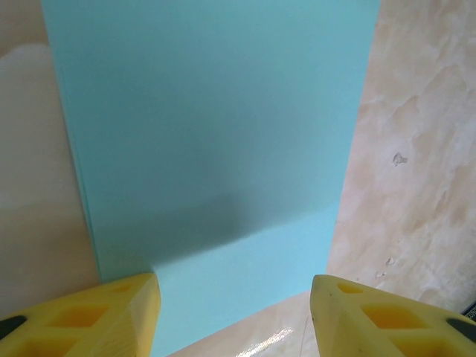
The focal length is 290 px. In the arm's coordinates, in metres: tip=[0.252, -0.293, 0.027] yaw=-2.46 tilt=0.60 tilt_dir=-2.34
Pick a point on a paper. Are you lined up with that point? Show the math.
Paper: pixel (216, 134)
Where the gripper would land, going straight down: (213, 264)
Offset right in the picture: about 0.002 m
Offset up in the picture: about 0.046 m
Picture right, in the arm's axes = (cos(yaw), sin(yaw)) = (cos(-2.46), sin(-2.46)) = (-0.777, -0.630)
Picture up, in the arm's axes = (-sin(yaw), cos(yaw)) = (0.630, -0.777)
Move = offset right * picture right + offset up * picture up = 0.002 * (-0.777, -0.630) + 0.046 * (0.630, -0.777) = (0.027, -0.037) m
Target = tip + move = (0.252, -0.293) + (0.027, -0.037) = (0.279, -0.330) m
Distance to move = sqrt(0.027^2 + (-0.037)^2) = 0.046 m
Lined up (within 0.02 m)? 0.046 >= 0.02, so no
